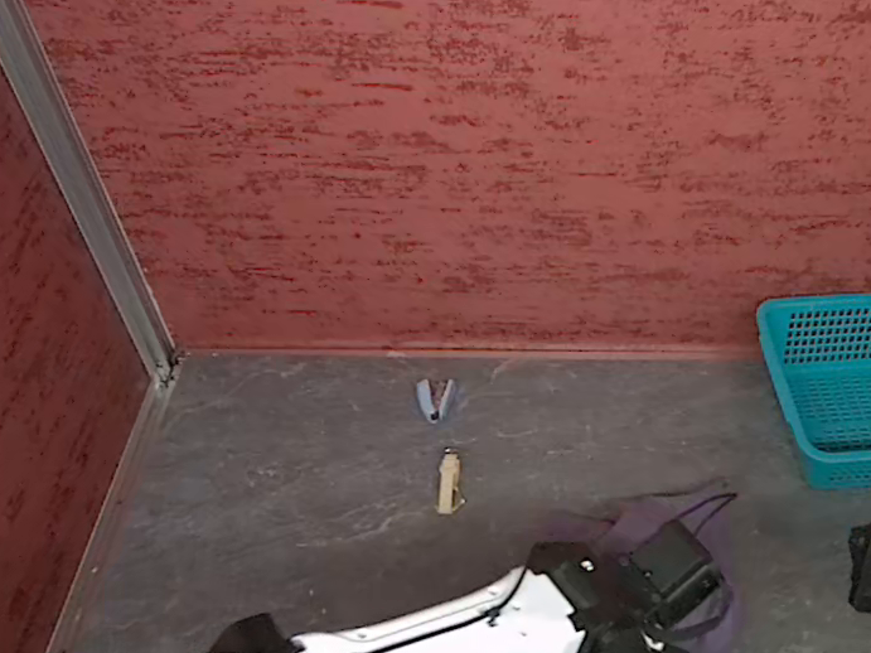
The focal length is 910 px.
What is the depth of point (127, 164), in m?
1.044
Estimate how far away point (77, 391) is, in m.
1.076
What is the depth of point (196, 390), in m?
1.208
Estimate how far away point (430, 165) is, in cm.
103.8
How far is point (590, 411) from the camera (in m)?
1.185
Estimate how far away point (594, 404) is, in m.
1.198
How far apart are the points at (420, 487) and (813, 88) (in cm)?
62.6
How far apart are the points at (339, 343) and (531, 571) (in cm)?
74.7
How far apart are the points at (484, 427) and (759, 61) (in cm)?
52.8
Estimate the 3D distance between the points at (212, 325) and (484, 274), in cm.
38.7
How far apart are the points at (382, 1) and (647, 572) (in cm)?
62.3
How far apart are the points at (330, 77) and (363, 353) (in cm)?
38.4
